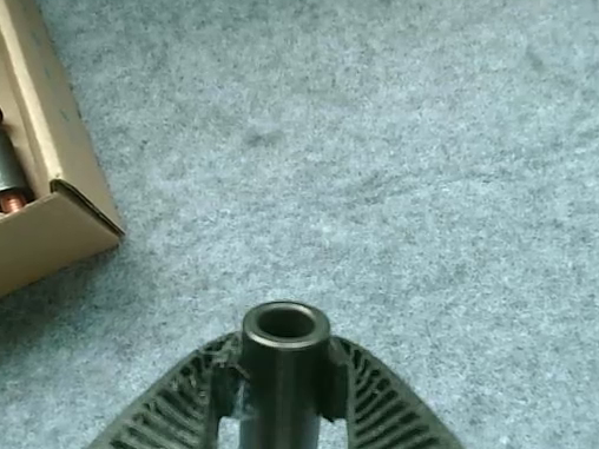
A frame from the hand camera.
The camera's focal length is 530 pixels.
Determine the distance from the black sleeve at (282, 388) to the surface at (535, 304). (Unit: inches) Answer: around 5.1 inches
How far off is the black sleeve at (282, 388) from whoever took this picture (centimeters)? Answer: around 11.0 centimeters
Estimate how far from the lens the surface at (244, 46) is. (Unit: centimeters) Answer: around 25.4 centimeters
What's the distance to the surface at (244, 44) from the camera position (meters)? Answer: around 0.254 meters
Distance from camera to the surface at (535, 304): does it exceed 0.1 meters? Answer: yes
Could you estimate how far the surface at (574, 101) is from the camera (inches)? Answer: around 9.0 inches
